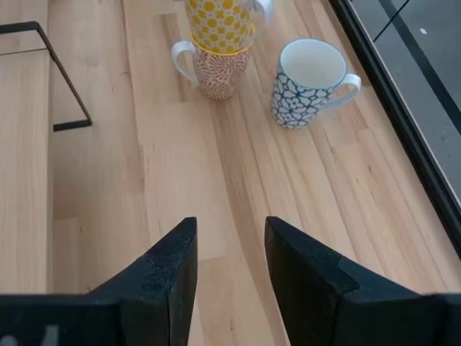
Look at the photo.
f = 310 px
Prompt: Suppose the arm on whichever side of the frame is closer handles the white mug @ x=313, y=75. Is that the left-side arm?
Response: no

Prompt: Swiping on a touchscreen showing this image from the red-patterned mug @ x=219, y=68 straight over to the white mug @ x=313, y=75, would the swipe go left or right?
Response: right

